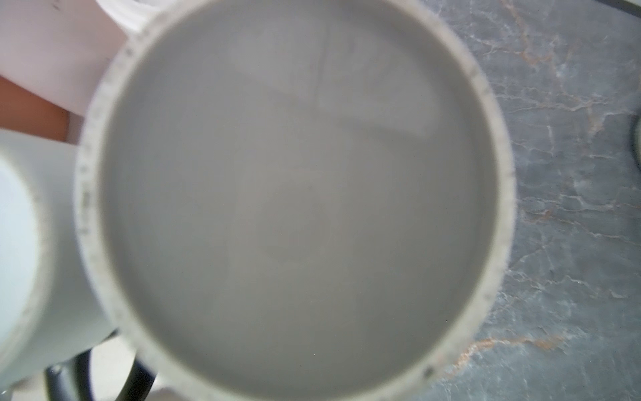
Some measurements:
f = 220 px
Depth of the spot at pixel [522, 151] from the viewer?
Around 17.6 cm.
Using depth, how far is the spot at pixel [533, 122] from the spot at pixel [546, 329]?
Around 14.7 cm.
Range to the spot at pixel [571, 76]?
Around 18.5 cm.
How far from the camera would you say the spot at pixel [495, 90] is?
Around 18.0 cm.
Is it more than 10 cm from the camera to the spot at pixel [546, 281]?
Yep.
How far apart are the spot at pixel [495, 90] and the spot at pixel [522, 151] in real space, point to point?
Around 5.0 cm.
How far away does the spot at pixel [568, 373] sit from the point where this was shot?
Around 16.1 cm.
